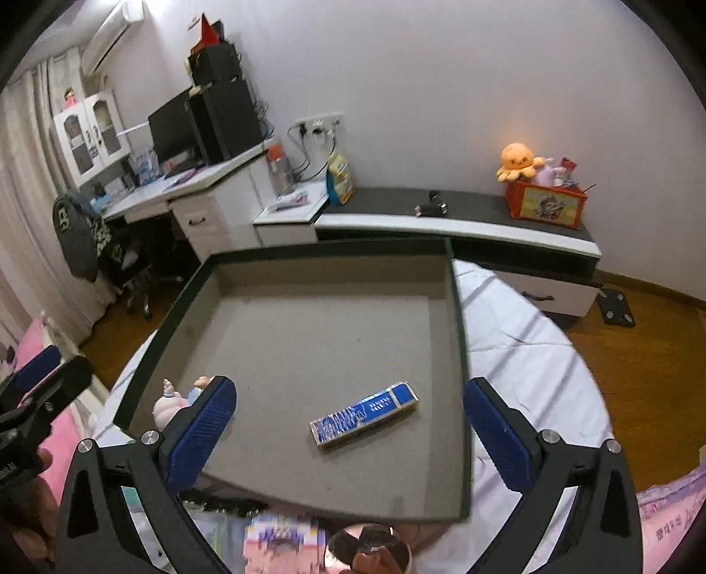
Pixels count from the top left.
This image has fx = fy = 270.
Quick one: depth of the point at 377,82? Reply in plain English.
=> Depth: 849 mm.
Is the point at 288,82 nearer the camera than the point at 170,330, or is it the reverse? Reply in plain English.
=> The point at 170,330 is nearer.
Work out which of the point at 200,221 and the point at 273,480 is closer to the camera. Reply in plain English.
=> The point at 273,480, I think.
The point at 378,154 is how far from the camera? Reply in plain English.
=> Somewhere near 1099 mm.
